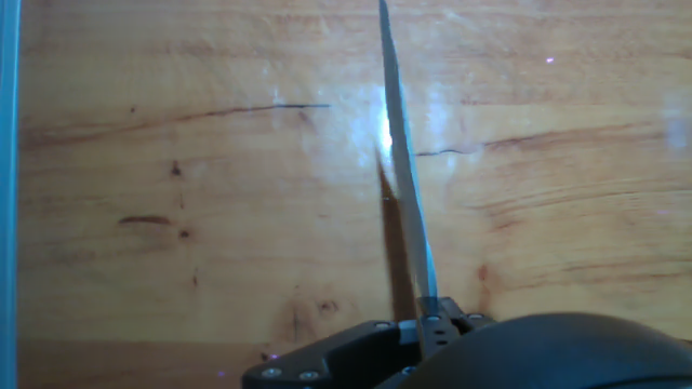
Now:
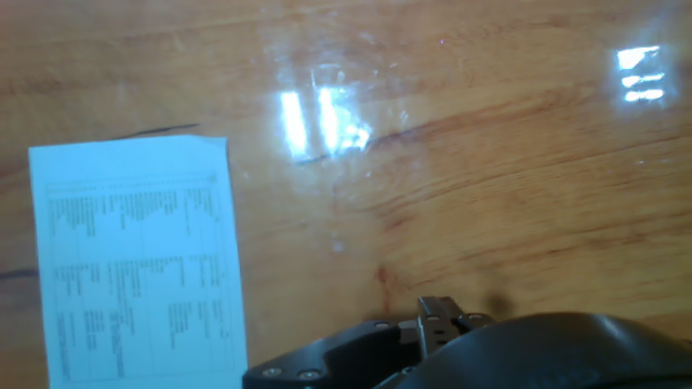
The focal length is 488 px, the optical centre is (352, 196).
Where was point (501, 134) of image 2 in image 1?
[619, 154]
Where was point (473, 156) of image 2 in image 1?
[588, 171]
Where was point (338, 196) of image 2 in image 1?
[451, 190]
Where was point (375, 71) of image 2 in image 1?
[504, 77]
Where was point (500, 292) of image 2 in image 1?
[597, 307]
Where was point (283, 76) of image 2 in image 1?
[415, 70]
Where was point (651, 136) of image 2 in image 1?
out of view
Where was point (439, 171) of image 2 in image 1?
[553, 180]
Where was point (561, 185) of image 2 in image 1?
[672, 211]
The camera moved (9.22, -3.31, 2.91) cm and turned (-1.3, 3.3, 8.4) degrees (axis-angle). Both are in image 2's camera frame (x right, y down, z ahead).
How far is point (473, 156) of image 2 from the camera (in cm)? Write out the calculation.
In image 1: (588, 171)
Lens distortion: small
With the camera's turn undone = (588, 171) rotated by (1.3, -3.3, -8.4) degrees = (548, 129)
Disparity in x = 548 - 473 = 75 px
Pixels from centre = 548 - 352 = 196 px
Depth = (focal length · move right - pixels from centre · move ahead) / disparity = (488 · 9.22 - 196 · 2.91) / 75 = (4499.36 - 570.36) / 75 = 3929 / 75 = 52.4 cm
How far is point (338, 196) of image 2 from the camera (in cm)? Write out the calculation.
In image 1: (451, 190)
Lens distortion: small
With the camera's turn undone = (451, 190) rotated by (1.3, -3.3, -8.4) degrees = (419, 167)
Disparity in x = 419 - 338 = 81 px
Pixels from centre = 419 - 352 = 67 px
Depth = (focal length · move right - pixels from centre · move ahead) / disparity = (488 · 9.22 - 67 · 2.91) / 81 = (4499.36 - 194.97) / 81 = 4304.39 / 81 = 53.1 cm
